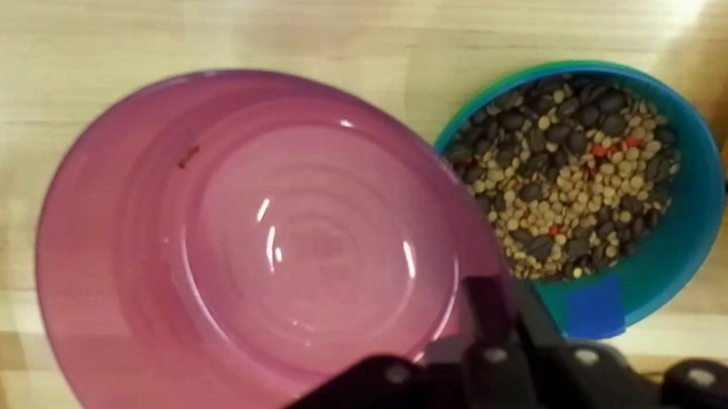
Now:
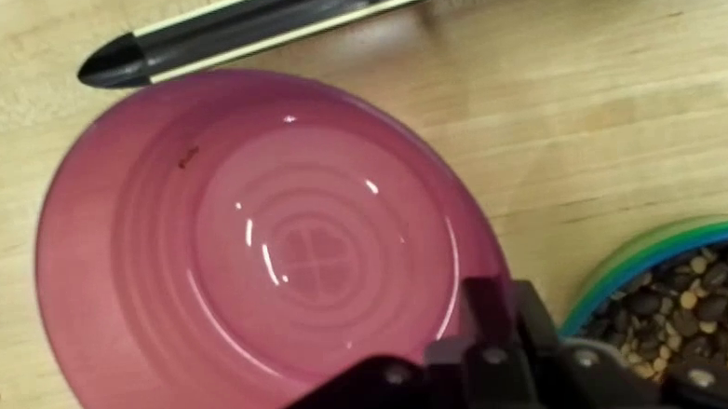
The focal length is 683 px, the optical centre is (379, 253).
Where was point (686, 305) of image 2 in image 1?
[541, 126]
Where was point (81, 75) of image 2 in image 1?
out of view
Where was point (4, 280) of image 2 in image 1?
out of view
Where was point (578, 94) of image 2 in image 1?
out of view
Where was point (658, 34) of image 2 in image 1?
out of view
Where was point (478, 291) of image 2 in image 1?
on the gripper
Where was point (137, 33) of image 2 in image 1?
out of view
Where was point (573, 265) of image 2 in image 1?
[463, 85]
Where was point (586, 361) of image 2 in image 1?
on the gripper
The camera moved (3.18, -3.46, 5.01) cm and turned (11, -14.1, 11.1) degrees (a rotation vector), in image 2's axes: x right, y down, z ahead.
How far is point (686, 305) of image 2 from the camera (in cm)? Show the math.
In image 1: (541, 126)
Lens distortion: small
With the camera's turn undone = (541, 126) rotated by (-11, 14.1, -11.1) degrees = (709, 205)
Disparity in y = 205 - 305 = -100 px
Pixels from centre = 205 - 253 = -48 px
Depth = (focal length · move down - pixels from centre · move ahead) / disparity = (683 · (-3.46) - (-48) · 5.01) / (-100) = (-2363.18 - (-240.48)) / (-100) = -2122.7 / (-100) = 21.2 cm
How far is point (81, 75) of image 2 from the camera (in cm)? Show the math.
In image 1: out of view, so can't triangulate
Depth by eye ≈ 21.2 cm
